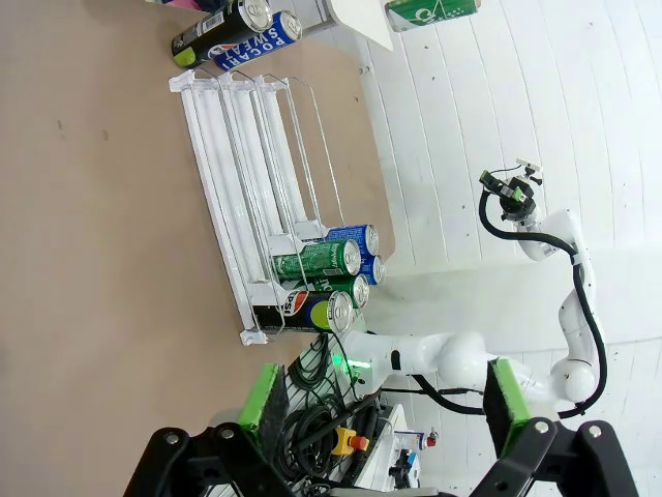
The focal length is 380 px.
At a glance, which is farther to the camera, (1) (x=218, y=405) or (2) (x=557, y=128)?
(2) (x=557, y=128)

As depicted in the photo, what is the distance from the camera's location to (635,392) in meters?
1.67

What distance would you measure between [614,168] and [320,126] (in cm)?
157.1

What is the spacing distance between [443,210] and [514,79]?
30.81 inches

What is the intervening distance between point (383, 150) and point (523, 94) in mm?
808

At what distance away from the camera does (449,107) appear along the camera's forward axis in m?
1.72

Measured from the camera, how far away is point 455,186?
72.19 inches

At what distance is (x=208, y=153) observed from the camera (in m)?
0.47

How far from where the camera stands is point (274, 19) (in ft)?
1.43

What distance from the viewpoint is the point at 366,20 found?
112.0cm

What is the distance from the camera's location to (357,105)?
94.8 centimetres

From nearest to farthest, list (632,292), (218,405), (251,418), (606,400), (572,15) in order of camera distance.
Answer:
(251,418)
(218,405)
(572,15)
(632,292)
(606,400)

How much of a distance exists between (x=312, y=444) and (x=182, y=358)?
567 mm

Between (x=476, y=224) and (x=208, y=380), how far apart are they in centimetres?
168.5

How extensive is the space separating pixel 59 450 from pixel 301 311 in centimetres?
33.7

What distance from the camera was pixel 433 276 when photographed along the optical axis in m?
1.99

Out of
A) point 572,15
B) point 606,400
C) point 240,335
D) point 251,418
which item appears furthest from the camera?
point 606,400

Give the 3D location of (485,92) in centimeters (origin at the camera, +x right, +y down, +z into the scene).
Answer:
(76.7, -78.5, 161.7)

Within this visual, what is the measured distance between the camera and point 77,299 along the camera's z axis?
311mm

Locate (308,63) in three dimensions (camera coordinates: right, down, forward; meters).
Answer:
(-0.044, -0.406, 0.737)

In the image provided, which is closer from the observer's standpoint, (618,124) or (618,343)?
(618,124)

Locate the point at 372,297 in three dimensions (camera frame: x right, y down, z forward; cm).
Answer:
(25.9, 26.6, 220.6)

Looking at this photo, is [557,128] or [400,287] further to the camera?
[400,287]
